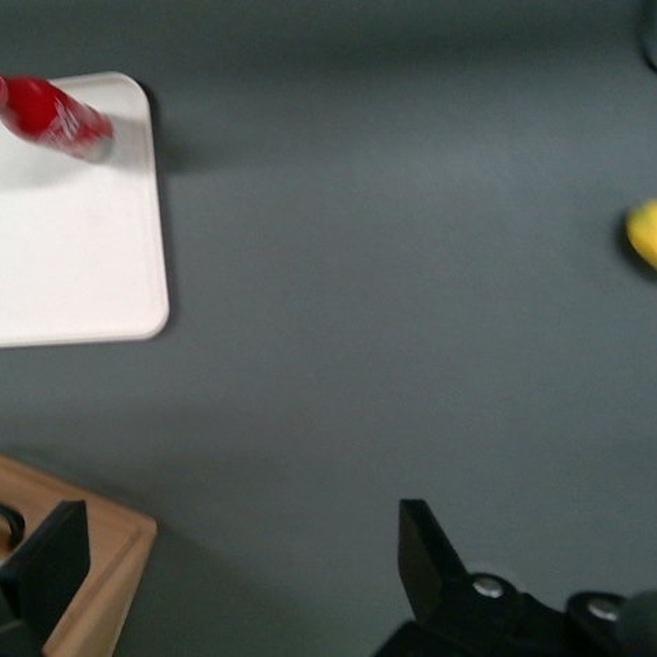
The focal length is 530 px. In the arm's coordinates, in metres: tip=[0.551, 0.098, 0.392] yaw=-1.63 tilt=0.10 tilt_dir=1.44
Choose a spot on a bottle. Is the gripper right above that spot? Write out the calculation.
Bottle: at (32, 106)
Where the gripper would land: (301, 334)
Error right in the picture ≈ -0.200 m
Error up in the picture ≈ 0.200 m
Picture right, in the arm's axes = (cos(yaw), sin(yaw)) = (cos(-1.63), sin(-1.63)) = (-0.059, -0.998)
Picture up, in the arm's axes = (-sin(yaw), cos(yaw)) = (0.998, -0.059)
Move = error right × picture right + error up × picture up = -0.200 × (-0.059, -0.998) + 0.200 × (0.998, -0.059) = (0.211, 0.188) m
New position = tip + move = (0.551, 0.098) + (0.211, 0.188) = (0.762, 0.286) m
Distance to move = √(0.211² + 0.188²) = 0.283 m
Lined up (within 0.02 m)? 0.283 ≥ 0.02, so no
